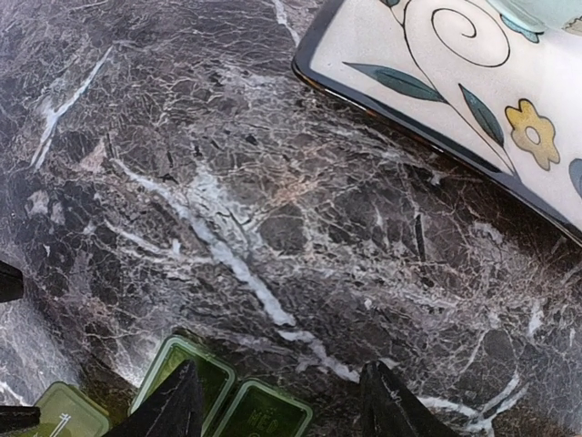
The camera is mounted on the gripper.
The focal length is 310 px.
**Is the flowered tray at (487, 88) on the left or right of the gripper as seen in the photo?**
right

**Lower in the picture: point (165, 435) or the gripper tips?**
point (165, 435)

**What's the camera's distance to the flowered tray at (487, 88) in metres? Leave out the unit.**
0.10

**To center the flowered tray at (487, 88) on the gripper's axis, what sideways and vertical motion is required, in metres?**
right: 0.09; up: 0.09

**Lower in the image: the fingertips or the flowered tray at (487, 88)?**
the fingertips

